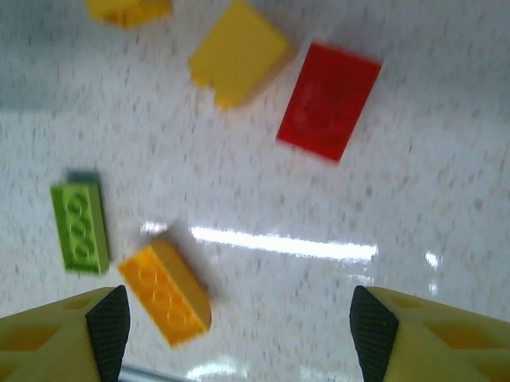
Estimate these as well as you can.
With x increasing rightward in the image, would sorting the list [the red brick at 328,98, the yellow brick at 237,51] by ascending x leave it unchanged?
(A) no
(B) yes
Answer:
A
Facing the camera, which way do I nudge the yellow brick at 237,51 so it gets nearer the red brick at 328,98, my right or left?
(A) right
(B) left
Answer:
B
